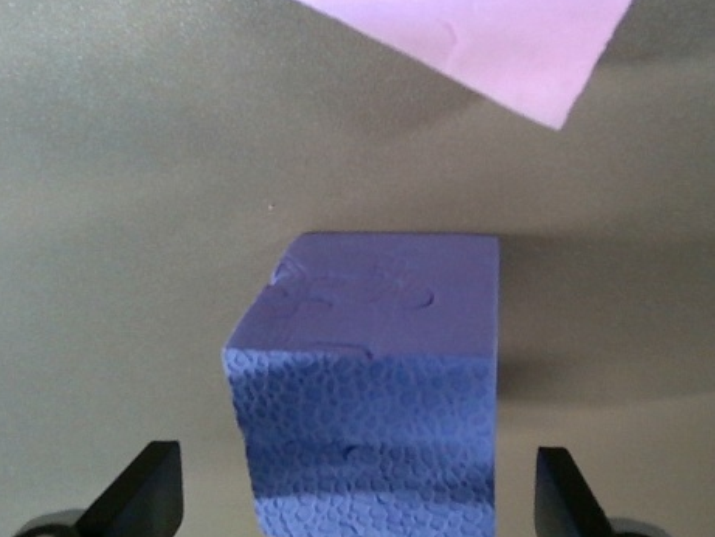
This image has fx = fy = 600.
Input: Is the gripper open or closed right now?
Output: The gripper is open, with its two black fingers spread apart.
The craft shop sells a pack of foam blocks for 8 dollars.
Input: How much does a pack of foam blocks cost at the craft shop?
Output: 8 dollars
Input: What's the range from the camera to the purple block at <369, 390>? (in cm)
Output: ~12.4 centimetres.
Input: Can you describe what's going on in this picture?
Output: A purple-blue block with a bumpy, textured front face sits on a plain greyish-tan surface, with a black gripper finger on either side in the foreground. The corner of a flat pink piece pokes in from the top, and soft shadows fall across the surface.
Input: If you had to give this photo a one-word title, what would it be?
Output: Block
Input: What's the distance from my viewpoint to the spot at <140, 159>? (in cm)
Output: ~17.7 centimetres.
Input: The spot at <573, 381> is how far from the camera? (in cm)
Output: ~18.5 centimetres.
